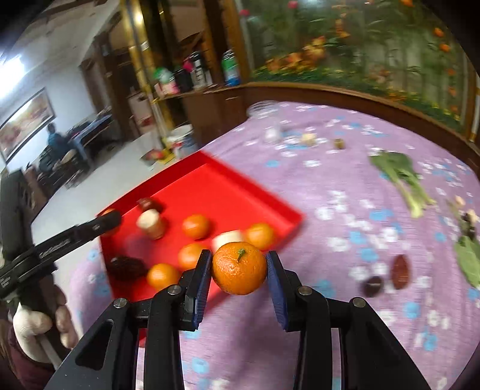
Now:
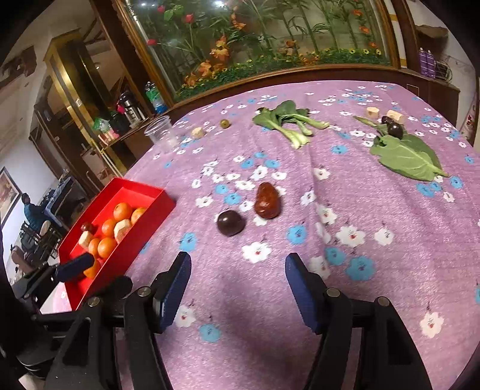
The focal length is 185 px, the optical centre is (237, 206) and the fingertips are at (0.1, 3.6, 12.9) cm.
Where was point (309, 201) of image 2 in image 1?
[425, 285]
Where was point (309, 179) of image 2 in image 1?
[425, 262]
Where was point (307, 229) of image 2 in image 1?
[421, 310]
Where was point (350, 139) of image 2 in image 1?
[444, 227]
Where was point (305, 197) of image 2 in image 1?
[422, 279]
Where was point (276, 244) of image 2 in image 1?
[399, 315]
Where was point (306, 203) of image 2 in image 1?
[422, 285]
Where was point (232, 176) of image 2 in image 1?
[365, 226]
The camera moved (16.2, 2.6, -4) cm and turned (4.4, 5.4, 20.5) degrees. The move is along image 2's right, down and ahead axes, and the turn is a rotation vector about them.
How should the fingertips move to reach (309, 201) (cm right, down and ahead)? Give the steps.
In image 1: (425, 285)
Lens distortion: too large to triangulate
Depth ≈ 17.3 cm
Right of the camera ≈ 7.1 cm
Down from the camera ≈ -0.5 cm
Offset = (right, down, depth) − fingertips = (7.1, -0.5, 17.3) − (0.1, 3.6, 12.9) = (7.0, -4.1, 4.4) cm
Between the fingers? no
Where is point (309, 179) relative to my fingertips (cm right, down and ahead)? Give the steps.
In image 1: (425, 262)
Lens distortion: too large to triangulate
Depth ≈ 19.5 cm
Right of the camera ≈ 8.2 cm
Down from the camera ≈ -3.1 cm
Offset = (right, down, depth) − fingertips = (8.2, -3.1, 19.5) − (0.1, 3.6, 12.9) = (8.1, -6.7, 6.6) cm
Between the fingers? no
